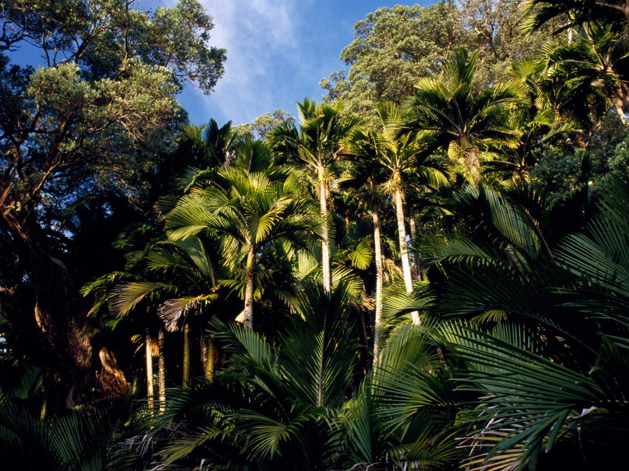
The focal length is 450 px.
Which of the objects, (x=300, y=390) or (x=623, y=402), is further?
(x=300, y=390)

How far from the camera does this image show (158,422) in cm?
436

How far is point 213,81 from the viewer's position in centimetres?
1679

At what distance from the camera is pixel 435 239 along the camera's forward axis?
5400 mm

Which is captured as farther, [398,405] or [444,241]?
[444,241]

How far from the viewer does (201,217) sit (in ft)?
25.9

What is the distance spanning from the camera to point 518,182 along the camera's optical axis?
6213 mm

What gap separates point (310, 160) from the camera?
1246cm

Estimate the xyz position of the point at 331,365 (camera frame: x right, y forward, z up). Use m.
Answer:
(0.17, 4.67, -1.35)

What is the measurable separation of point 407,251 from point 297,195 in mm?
3020

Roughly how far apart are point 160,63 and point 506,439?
15835mm

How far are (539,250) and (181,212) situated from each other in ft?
18.9

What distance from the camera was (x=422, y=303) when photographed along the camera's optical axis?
6005 millimetres

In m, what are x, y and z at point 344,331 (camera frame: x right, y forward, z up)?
(0.32, 4.75, -1.01)

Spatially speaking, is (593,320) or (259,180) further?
(259,180)

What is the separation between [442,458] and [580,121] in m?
10.5

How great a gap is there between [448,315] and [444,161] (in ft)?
30.3

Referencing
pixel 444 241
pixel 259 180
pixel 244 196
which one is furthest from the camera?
pixel 259 180

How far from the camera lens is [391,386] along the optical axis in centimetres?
392

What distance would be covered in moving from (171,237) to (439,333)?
17.0 ft

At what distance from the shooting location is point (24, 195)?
9.59m

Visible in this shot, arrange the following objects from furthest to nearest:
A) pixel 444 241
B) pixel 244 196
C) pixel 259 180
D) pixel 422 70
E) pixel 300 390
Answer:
pixel 422 70, pixel 259 180, pixel 244 196, pixel 444 241, pixel 300 390

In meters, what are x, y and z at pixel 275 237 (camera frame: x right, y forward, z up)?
(-0.70, 8.13, -0.03)
